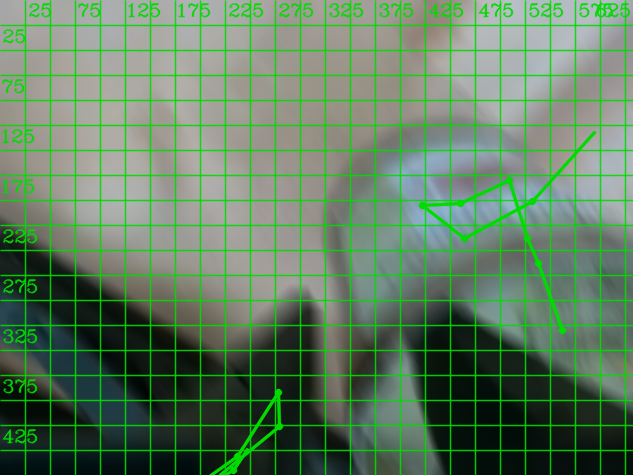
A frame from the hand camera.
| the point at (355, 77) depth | 15.9 centimeters |
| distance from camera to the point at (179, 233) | 18.1 centimeters |
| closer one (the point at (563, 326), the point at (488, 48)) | the point at (563, 326) |
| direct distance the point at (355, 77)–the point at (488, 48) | 4.0 centimeters |
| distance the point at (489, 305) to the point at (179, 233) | 11.1 centimeters |
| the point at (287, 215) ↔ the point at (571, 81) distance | 9.8 centimeters |
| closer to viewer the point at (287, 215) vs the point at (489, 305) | the point at (489, 305) |
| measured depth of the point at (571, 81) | 15.9 centimeters |
